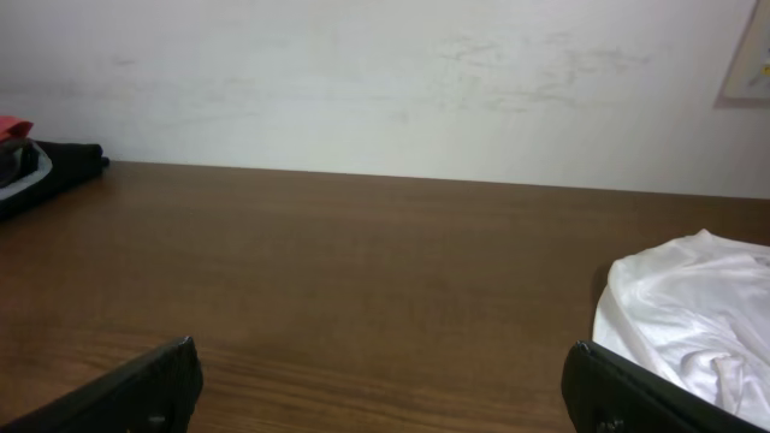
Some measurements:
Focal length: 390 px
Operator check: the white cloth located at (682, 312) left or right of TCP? right
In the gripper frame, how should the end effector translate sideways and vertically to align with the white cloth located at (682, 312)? 25.8 cm to the right / 14.3 cm down
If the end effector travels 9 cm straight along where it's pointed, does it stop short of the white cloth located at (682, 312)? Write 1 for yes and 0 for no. 1
